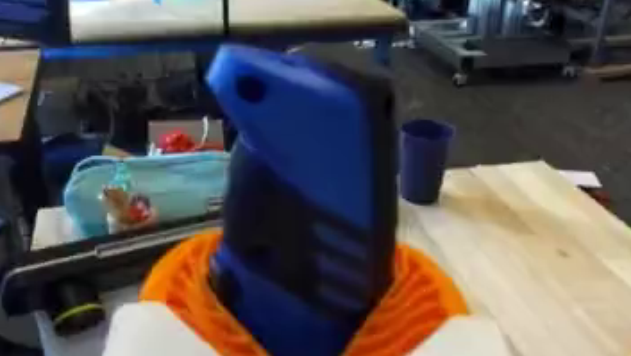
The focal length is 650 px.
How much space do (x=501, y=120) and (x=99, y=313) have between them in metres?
3.63

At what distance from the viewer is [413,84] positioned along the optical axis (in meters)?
4.12

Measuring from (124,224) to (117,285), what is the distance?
482 millimetres

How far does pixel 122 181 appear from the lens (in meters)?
0.79

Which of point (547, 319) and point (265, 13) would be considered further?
point (265, 13)

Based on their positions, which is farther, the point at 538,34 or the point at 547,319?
the point at 538,34

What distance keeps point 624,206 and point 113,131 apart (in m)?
2.24

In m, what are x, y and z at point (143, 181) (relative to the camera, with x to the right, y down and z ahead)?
(-0.213, 0.005, 0.802)

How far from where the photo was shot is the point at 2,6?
1.35 metres

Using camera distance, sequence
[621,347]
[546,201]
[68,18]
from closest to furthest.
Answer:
1. [621,347]
2. [546,201]
3. [68,18]

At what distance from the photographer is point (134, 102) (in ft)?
9.90

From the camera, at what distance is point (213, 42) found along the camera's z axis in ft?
7.51

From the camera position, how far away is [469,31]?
4892 millimetres

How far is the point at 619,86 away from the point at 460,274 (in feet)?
13.20

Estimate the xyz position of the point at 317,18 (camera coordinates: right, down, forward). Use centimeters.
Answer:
(0.4, -59.0, 245.5)

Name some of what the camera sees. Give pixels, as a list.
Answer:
- screwdriver (308, 197)

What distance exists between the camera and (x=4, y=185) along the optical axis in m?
1.58

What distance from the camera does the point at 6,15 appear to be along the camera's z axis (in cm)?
135.6
